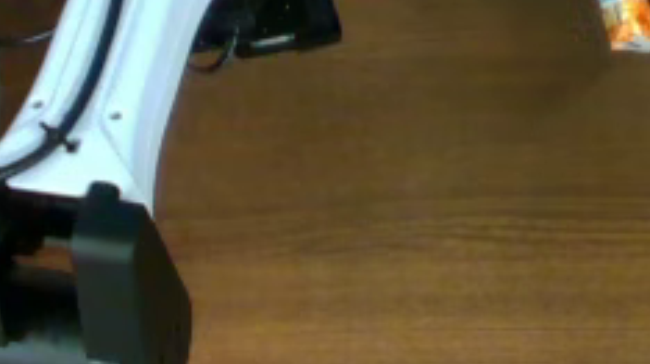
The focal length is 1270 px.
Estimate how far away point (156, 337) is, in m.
0.559
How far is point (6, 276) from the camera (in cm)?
57.5
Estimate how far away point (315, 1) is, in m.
0.831
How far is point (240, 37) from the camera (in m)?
0.793
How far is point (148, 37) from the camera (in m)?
0.569
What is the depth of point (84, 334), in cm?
54.1
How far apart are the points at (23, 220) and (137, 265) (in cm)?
7.0
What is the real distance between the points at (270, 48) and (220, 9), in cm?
6.4
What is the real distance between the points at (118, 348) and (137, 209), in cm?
6.6
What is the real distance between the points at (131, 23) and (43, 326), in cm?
14.0
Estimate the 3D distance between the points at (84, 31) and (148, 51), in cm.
3.0
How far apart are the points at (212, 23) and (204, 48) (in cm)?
2.2
